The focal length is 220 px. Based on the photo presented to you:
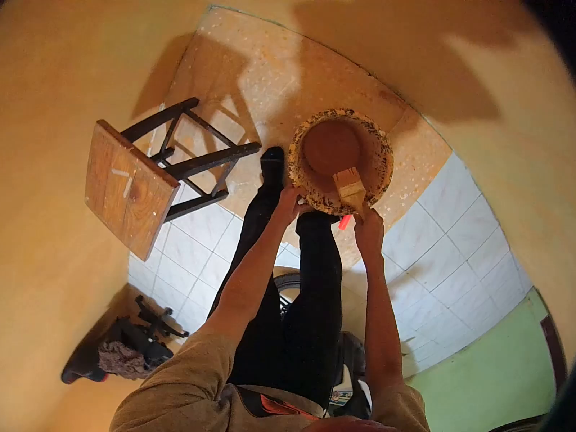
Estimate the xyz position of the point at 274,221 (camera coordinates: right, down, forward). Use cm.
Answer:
(-3.1, 1.3, 50.8)

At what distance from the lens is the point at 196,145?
3.021ft

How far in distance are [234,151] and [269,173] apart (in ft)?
0.782

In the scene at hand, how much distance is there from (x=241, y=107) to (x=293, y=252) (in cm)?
70.7

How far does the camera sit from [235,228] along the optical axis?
3.601ft

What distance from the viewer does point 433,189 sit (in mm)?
828

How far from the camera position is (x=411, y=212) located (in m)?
0.896

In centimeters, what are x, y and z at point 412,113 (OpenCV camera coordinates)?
(50.3, -40.7, 71.7)

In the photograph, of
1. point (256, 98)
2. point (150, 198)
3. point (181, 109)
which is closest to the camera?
point (150, 198)

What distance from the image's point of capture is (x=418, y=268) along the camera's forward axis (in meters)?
1.030

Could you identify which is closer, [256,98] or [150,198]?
[150,198]

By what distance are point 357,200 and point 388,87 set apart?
525 millimetres

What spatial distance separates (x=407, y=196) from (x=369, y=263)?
1.889ft

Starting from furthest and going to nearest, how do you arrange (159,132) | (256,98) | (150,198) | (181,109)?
(159,132), (256,98), (181,109), (150,198)

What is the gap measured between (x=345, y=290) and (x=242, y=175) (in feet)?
2.482

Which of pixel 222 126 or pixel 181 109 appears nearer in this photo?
pixel 181 109

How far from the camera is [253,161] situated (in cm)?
92.7

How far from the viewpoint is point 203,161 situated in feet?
2.002

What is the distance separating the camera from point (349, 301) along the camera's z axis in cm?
105.5

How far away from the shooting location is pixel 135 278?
1546 mm

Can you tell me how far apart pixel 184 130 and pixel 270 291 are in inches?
31.64

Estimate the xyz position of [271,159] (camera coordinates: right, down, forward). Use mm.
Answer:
(-67, -233, 898)

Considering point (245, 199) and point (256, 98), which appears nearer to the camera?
point (256, 98)
